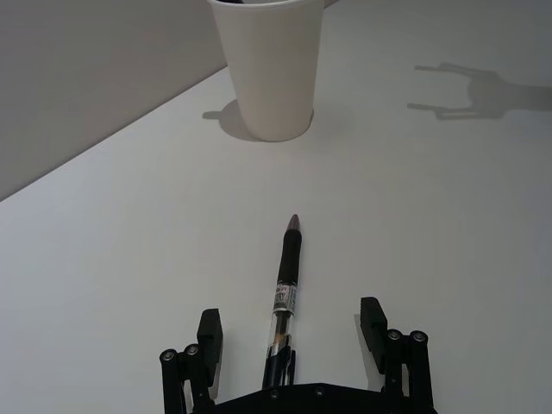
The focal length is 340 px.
> What is the Euclidean distance between the white paper cup at [269, 69] and the spot at [185, 236]? Roughly is fine. Write numbers in words.
five inches
> Now determine: the white paper cup at [269, 69] or the spot at [479, 338], which is farther from the camera?
the white paper cup at [269, 69]
> Let me know whether the spot at [436, 122] is farther from the camera than 6 inches. Write 1 for yes and 0 for no.
1
